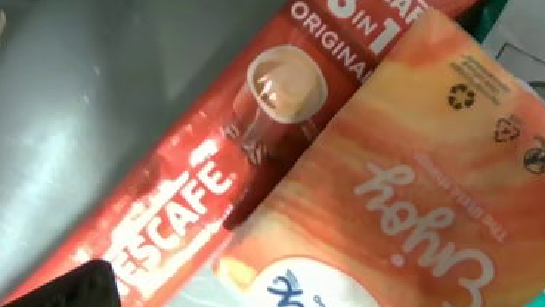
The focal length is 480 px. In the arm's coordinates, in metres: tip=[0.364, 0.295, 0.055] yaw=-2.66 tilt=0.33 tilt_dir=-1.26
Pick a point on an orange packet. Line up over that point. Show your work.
Orange packet: pixel (445, 199)
Where the gripper would land: (337, 282)
Error right in the image ≈ 0.021 m
Error up in the image ≈ 0.017 m
Image right, in the arm's axes = (cos(yaw), sin(yaw)) = (cos(-2.66), sin(-2.66)) = (-0.886, -0.463)
Image up, in the arm's axes = (-sin(yaw), cos(yaw)) = (0.463, -0.886)
Move = error right × image right + error up × image up = 0.021 × (-0.886, -0.463) + 0.017 × (0.463, -0.886) = (-0.011, -0.025) m
Goal = tip + move = (0.364, 0.295) + (-0.011, -0.025) = (0.353, 0.270) m
Length of the move = √((-0.011)² + (-0.025)²) = 0.027 m
Lined up before moving (within 0.02 m)? 0.027 ≥ 0.02, so no
